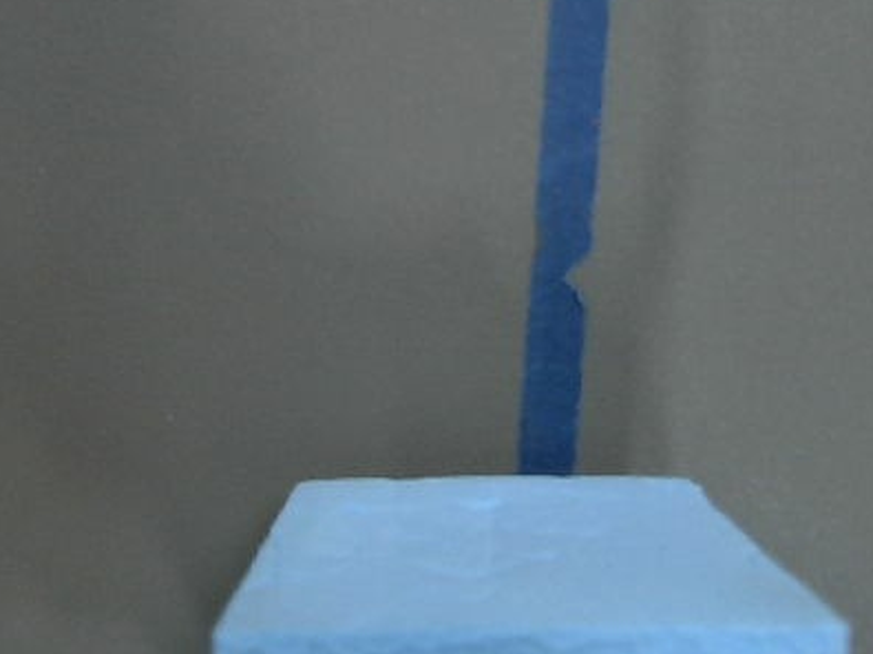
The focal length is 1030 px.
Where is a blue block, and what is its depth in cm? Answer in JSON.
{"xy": [529, 610], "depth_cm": 10.2}
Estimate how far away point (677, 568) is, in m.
0.12
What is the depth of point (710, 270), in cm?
17.4
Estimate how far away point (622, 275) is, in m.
0.17
